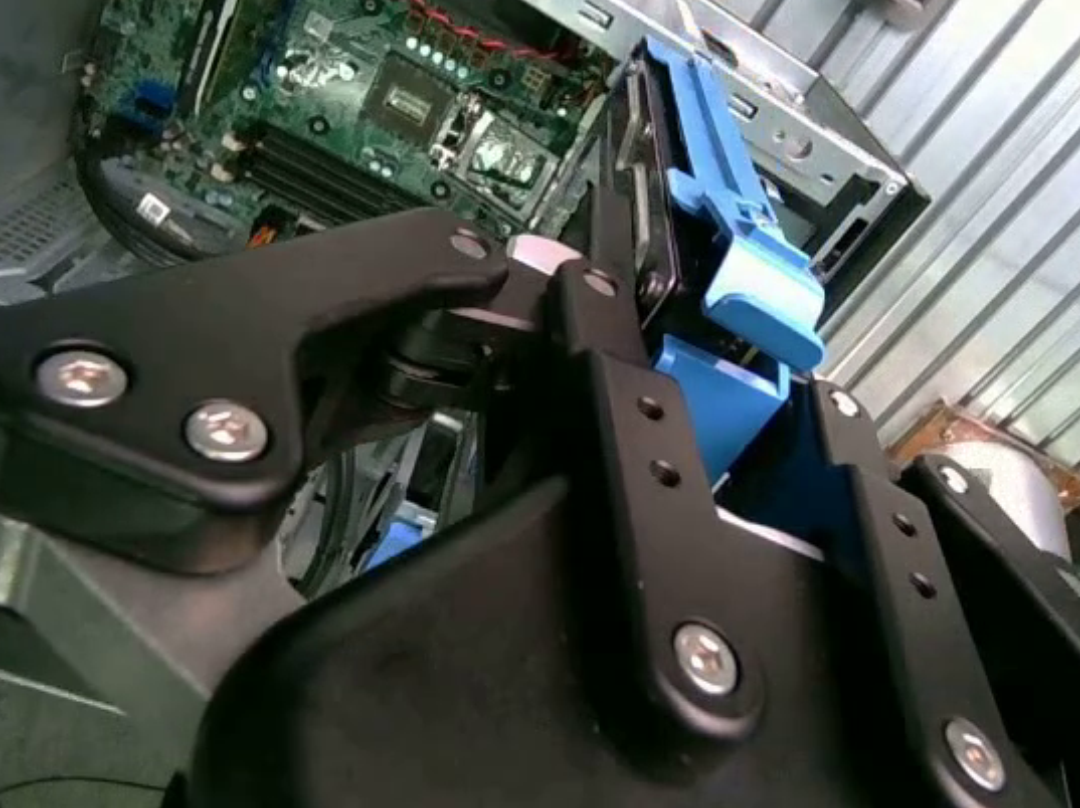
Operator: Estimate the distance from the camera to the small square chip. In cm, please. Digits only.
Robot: 43.3
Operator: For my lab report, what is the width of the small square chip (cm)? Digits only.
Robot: 4.0
